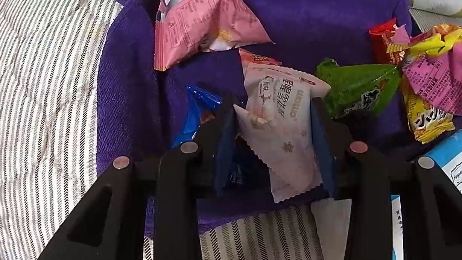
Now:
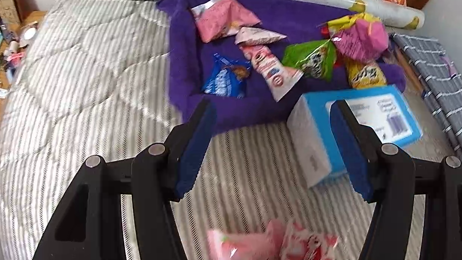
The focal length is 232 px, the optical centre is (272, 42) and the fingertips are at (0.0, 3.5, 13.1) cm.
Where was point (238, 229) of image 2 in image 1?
out of view
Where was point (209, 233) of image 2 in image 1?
out of view
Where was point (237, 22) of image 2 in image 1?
[228, 34]
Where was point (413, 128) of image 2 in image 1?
out of view
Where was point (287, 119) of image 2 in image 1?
[312, 203]
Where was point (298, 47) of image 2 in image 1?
[340, 74]
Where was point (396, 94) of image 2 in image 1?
out of view
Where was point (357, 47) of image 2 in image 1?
[443, 88]
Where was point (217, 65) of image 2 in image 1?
[193, 108]
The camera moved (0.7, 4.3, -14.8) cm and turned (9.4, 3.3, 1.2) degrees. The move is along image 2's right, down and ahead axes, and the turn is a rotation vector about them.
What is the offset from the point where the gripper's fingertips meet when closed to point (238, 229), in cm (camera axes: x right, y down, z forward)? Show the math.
Match in image 1: out of view, so can't triangulate
Depth ≈ 16.0 cm
Right of the camera ≈ -3.1 cm
Down from the camera ≈ 17.3 cm
Offset = (right, down, depth) − fingertips = (-3.1, 17.3, 16.0) − (0.0, 3.5, 13.1) = (-3.1, 13.8, 2.9) cm
Between the fingers? no
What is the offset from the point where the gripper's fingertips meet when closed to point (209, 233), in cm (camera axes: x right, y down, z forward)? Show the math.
Match in image 1: out of view, so can't triangulate
Depth ≈ 13.6 cm
Right of the camera ≈ -5.1 cm
Down from the camera ≈ 15.6 cm
Offset = (right, down, depth) − fingertips = (-5.1, 15.6, 13.6) − (0.0, 3.5, 13.1) = (-5.1, 12.1, 0.5) cm
Between the fingers? no
